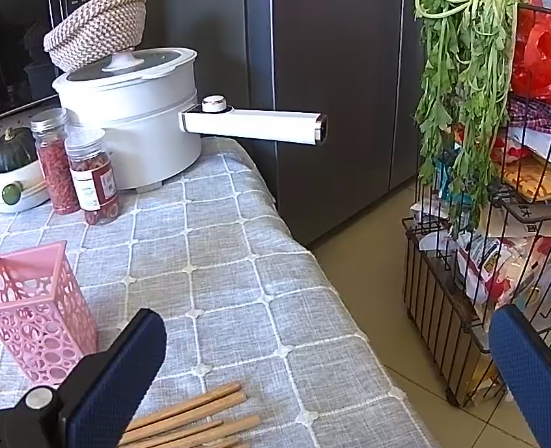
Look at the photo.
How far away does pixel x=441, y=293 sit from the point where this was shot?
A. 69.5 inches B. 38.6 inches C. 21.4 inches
C. 21.4 inches
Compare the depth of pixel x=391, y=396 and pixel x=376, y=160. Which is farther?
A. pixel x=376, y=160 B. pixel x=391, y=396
A. pixel x=376, y=160
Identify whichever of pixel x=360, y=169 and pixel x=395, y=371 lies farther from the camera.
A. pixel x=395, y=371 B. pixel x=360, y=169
B. pixel x=360, y=169
